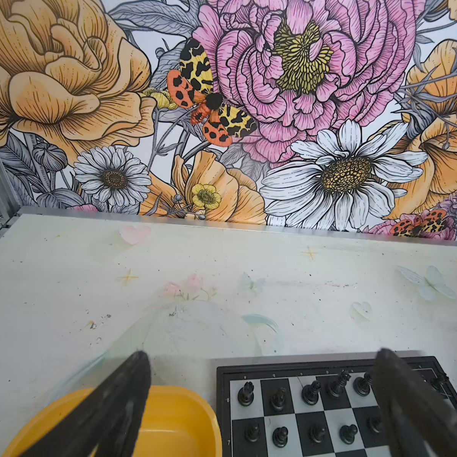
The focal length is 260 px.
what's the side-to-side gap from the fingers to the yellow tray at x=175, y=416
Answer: Roughly 8.5 centimeters left.
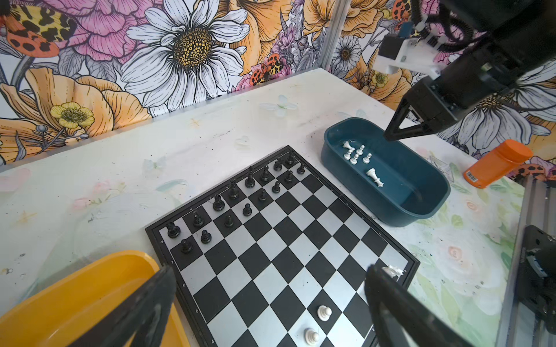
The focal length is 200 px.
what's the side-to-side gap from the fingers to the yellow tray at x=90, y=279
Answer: Roughly 21.2 centimeters left.
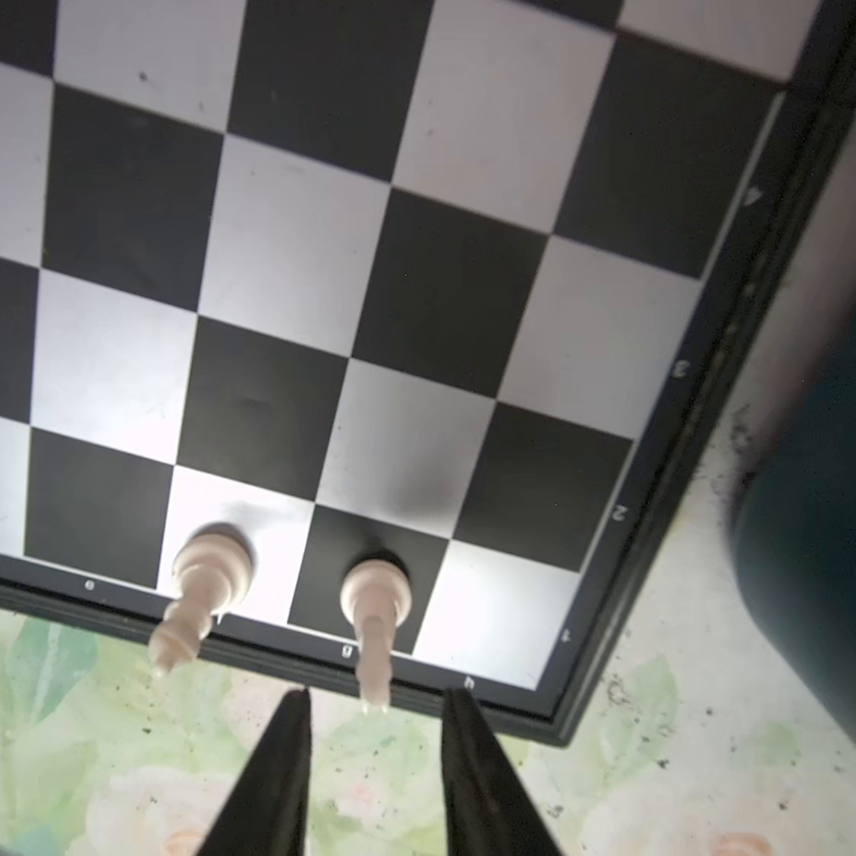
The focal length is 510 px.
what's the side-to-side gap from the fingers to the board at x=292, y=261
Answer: Roughly 1.7 centimeters left.
